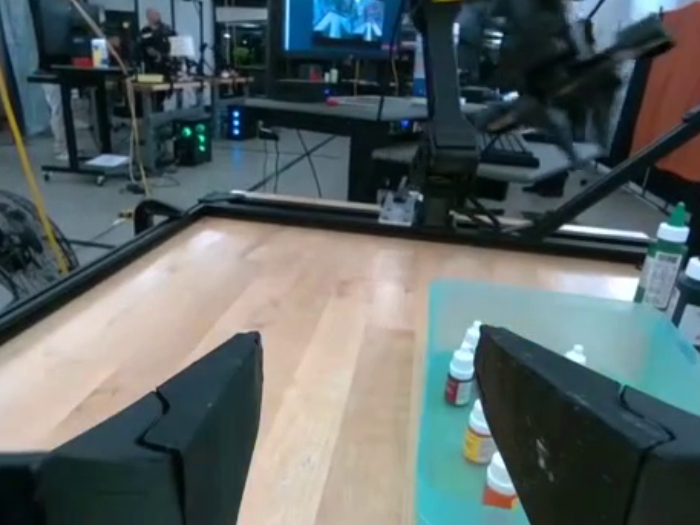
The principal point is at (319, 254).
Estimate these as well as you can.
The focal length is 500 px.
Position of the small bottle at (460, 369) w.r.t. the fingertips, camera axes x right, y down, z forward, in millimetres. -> (95, 67, 262)
